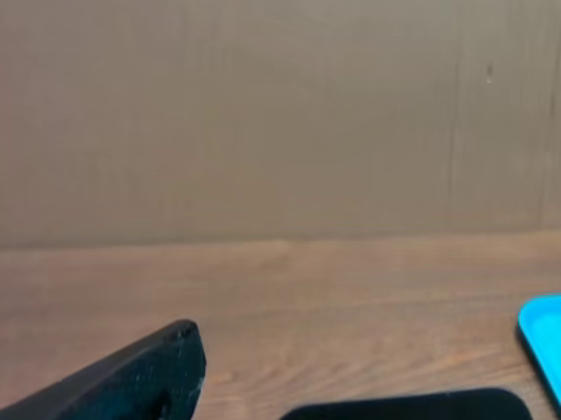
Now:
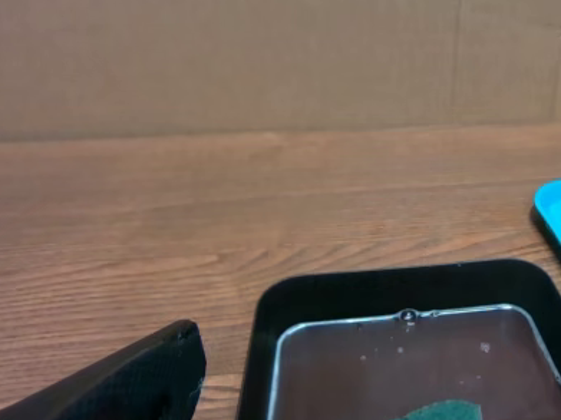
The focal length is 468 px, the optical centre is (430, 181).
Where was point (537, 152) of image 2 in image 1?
[524, 263]
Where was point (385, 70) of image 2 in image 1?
[386, 186]
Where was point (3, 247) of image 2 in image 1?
[38, 362]
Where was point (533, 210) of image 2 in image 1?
[517, 328]
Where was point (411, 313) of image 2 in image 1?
out of view
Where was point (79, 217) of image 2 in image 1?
[106, 330]
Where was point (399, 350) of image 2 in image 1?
out of view
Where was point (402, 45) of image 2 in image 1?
[402, 164]
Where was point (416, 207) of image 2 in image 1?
[412, 322]
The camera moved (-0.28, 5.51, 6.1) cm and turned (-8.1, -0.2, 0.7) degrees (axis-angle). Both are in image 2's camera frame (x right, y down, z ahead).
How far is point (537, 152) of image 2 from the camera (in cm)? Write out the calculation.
Same point in image 1: (524, 263)
Lens distortion: small
Corrected for the turn = (524, 263) rotated by (8.1, 0.2, -0.7) degrees = (525, 195)
Disparity in y = 195 - 152 = 43 px
Pixels from centre = 195 - 181 = 14 px
Depth = (focal length · move down - pixels from centre · move ahead) / disparity = (468 · 5.51 - 14 · 6.1) / 43 = (2578.68 - 85.4) / 43 = 2493.28 / 43 = 58.0 cm
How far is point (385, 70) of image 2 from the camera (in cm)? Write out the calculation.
Same point in image 1: (386, 186)
Lens distortion: small
Corrected for the turn = (386, 186) rotated by (8.1, 0.2, -0.7) degrees = (387, 120)
Disparity in y = 120 - 70 = 50 px
Pixels from centre = 120 - 181 = -61 px
Depth = (focal length · move down - pixels from centre · move ahead) / disparity = (468 · 5.51 - (-61) · 6.1) / 50 = (2578.68 - (-372.1)) / 50 = 2950.78 / 50 = 59.0 cm
